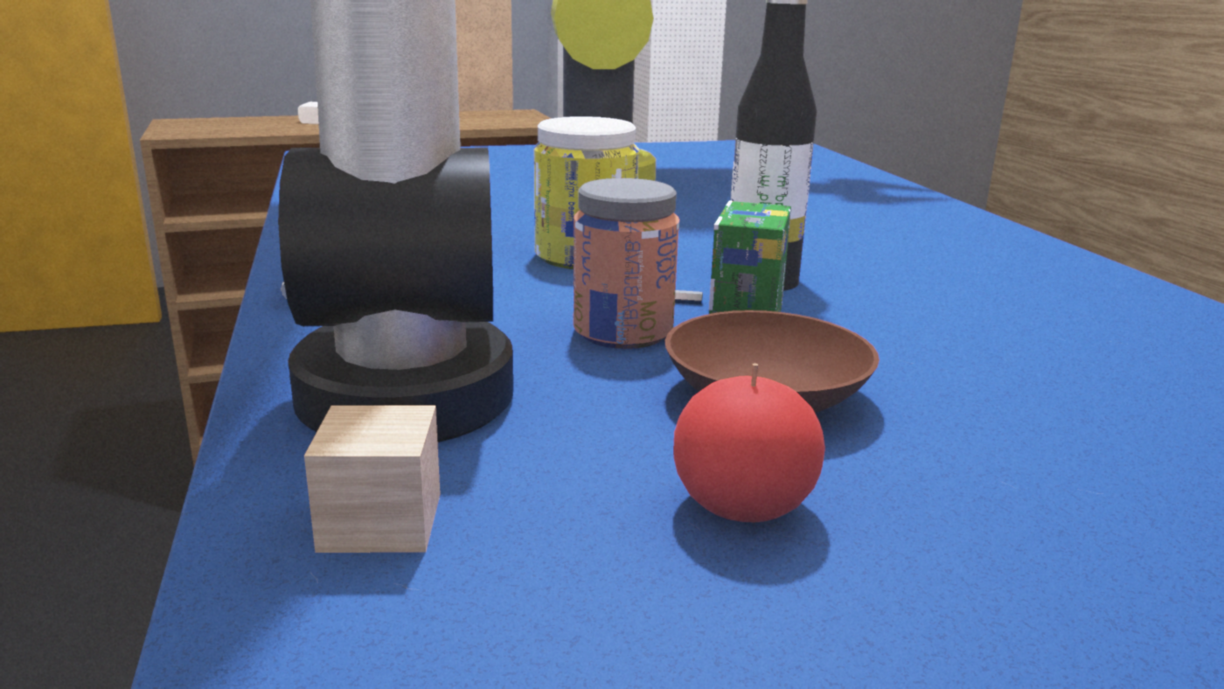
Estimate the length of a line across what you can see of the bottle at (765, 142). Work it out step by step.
True size ≈ 5.8 cm
Edge pixels: (735, 139), (813, 147)
Apparent size = √((813 − 735)² + (147 − 139)²) = 78 px
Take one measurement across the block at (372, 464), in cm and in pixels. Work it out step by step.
True size ≈ 6.5 cm
Edge pixels: (372, 406), (372, 552)
Apparent size = 552 − 406 = 146 px
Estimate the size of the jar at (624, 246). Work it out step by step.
True size ≈ 11.2 cm
Edge pixels: (620, 348), (628, 179)
Apparent size = √((628 − 620)² + (348 − 179)²) = 169 px
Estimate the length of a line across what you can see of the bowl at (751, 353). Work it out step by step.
True size ≈ 12.1 cm
Edge pixels: (666, 338), (871, 375)
Apparent size = √((871 − 666)² + (375 − 338)²) = 208 px
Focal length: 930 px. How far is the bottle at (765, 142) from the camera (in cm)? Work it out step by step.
Distance = focal length × true size ÷ apparent size = 930 × 5.8 ÷ 78 = 69.2 cm
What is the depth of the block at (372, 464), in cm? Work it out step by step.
Distance = focal length × true size ÷ apparent size = 930 × 6.5 ÷ 146 = 41.4 cm
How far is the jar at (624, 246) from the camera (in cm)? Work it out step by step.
Distance = focal length × true size ÷ apparent size = 930 × 11.2 ÷ 169 = 61.6 cm
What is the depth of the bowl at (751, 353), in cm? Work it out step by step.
Distance = focal length × true size ÷ apparent size = 930 × 12.1 ÷ 208 = 54.1 cm
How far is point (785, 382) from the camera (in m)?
0.567
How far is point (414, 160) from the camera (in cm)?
46.6
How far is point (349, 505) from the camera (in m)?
0.392
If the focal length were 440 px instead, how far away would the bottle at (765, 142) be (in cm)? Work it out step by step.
Distance = focal length × true size ÷ apparent size = 440 × 5.8 ÷ 78 = 32.7 cm
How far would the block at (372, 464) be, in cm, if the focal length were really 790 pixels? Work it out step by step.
Distance = focal length × true size ÷ apparent size = 790 × 6.5 ÷ 146 = 35.2 cm
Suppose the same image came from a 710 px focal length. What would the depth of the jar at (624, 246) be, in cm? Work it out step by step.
Distance = focal length × true size ÷ apparent size = 710 × 11.2 ÷ 169 = 47.1 cm
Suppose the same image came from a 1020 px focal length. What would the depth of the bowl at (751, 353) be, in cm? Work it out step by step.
Distance = focal length × true size ÷ apparent size = 1020 × 12.1 ÷ 208 = 59.3 cm
